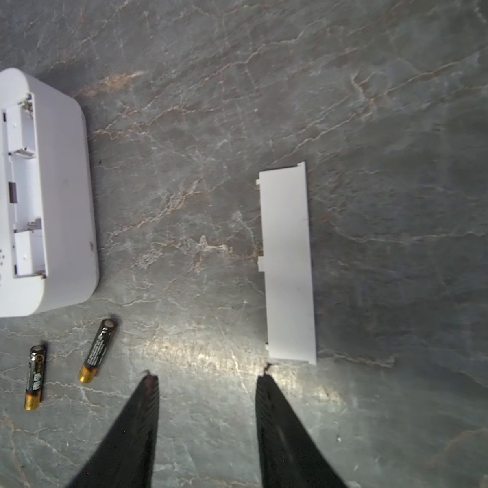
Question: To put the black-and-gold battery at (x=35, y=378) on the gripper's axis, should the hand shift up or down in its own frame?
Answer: down

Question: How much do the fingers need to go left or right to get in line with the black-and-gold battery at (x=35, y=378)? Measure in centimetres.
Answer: left 13

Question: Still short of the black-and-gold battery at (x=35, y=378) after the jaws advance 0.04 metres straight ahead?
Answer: yes

